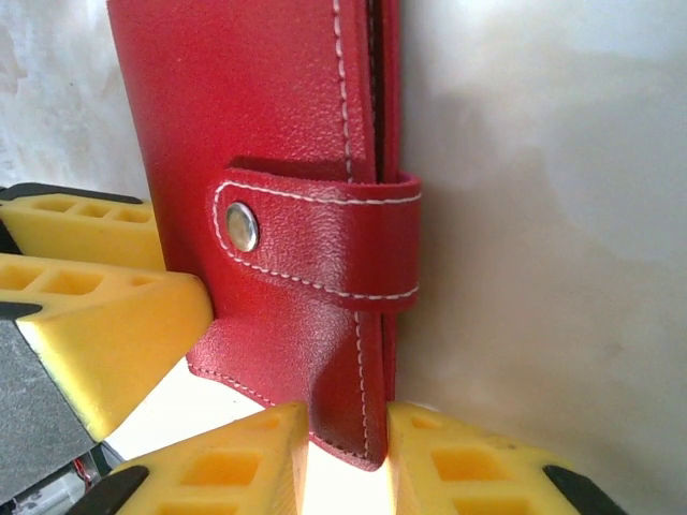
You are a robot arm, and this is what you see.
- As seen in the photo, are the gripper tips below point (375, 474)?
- no
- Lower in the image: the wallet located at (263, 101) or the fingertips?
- the fingertips
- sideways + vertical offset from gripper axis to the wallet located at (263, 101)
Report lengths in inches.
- 0.6 inches to the left, then 2.6 inches up
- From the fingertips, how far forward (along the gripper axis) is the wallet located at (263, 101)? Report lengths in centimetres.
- ~0.9 centimetres
